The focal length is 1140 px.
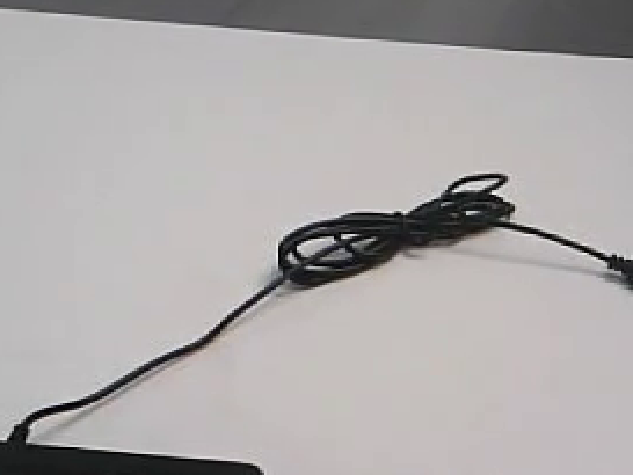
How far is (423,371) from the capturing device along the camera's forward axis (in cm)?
41.5

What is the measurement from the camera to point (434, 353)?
425mm

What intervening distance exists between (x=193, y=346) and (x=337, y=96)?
0.227 m

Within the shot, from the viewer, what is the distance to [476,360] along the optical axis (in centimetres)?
42.0

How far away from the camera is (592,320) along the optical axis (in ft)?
1.447

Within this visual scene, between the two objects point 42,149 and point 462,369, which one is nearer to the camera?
point 462,369

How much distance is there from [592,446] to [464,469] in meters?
0.046

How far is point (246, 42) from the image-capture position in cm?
67.1

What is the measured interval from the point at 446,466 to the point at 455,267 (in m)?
0.121

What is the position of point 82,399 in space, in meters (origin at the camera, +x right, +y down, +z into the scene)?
(-0.079, 0.056, 0.397)

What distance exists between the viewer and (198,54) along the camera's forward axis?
657mm

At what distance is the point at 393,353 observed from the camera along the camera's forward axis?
425mm

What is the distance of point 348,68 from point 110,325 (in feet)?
0.843

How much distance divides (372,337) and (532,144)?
180mm

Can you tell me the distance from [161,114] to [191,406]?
9.04 inches

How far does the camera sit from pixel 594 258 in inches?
18.90

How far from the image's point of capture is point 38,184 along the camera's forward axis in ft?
1.738

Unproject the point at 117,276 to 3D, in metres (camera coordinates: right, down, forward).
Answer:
(-0.079, 0.016, 0.467)

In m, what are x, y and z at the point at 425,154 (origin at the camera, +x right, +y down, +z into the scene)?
(0.053, -0.041, 0.559)

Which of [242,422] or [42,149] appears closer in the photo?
[242,422]
